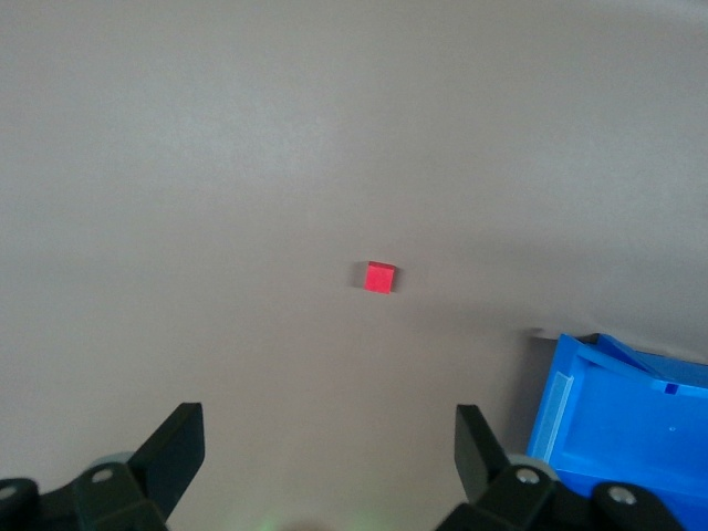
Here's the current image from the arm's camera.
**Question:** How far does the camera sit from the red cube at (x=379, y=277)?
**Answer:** 23.1 in

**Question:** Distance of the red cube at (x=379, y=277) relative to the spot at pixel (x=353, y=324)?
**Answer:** 3.7 in

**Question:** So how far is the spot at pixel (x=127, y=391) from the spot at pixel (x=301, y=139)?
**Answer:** 19.0 in

